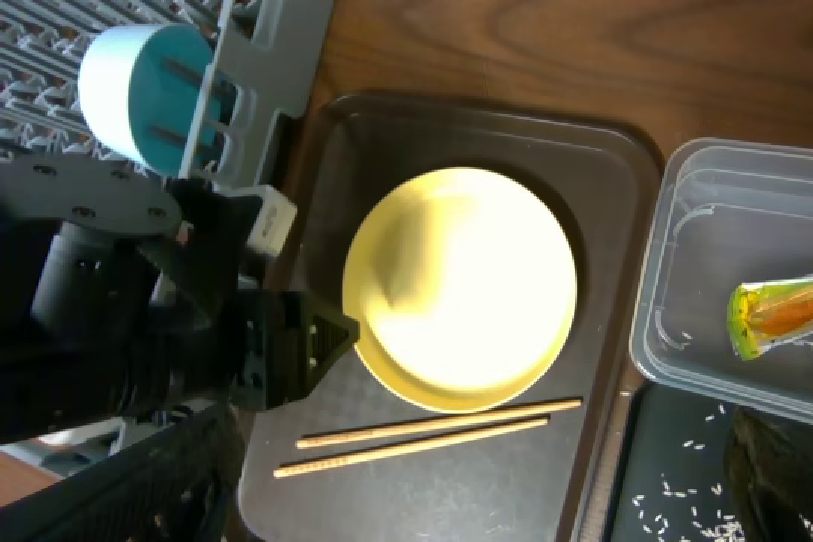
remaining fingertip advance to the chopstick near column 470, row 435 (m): 0.219
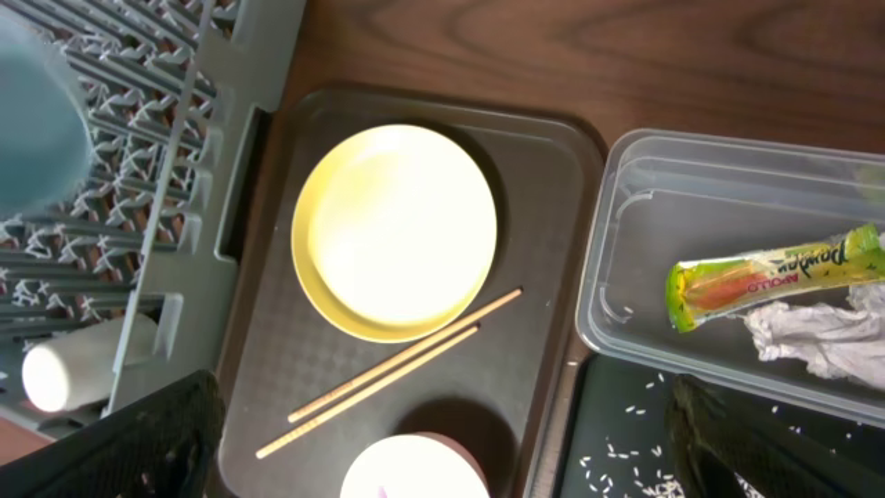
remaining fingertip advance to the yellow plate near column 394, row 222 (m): 0.302
